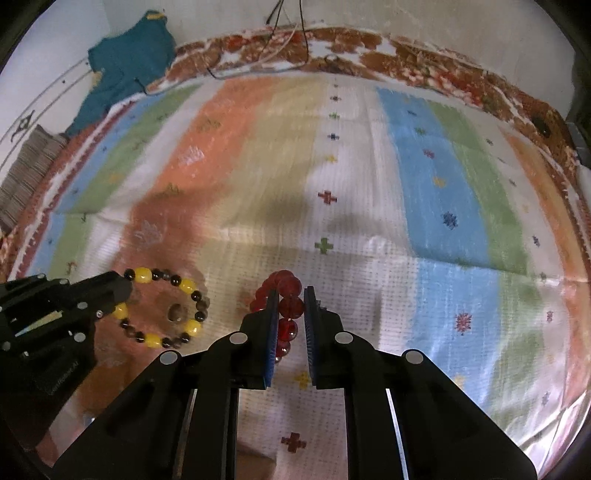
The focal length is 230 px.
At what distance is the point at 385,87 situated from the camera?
371 millimetres

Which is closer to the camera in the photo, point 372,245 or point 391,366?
point 391,366

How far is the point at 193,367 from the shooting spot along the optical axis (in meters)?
0.065

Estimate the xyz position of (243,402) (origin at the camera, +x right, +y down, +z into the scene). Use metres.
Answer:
(-0.040, 0.126, 0.143)

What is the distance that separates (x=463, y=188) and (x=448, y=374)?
0.744 ft

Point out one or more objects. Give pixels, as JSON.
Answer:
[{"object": "red bracelet", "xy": [290, 308]}]

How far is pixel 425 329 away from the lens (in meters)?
0.158

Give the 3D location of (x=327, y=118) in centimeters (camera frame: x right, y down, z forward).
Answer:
(4.9, -18.3, 30.1)

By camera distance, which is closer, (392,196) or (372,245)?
(372,245)

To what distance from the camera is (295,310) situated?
118 millimetres

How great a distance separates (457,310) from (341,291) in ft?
0.374

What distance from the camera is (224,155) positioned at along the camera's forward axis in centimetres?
27.2

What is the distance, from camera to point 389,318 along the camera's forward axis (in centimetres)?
16.5

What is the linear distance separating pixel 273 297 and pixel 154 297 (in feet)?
0.482

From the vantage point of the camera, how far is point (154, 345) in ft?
0.504

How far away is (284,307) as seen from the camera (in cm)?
12.0

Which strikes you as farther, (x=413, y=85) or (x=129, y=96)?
(x=129, y=96)

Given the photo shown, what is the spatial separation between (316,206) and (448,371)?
201 mm
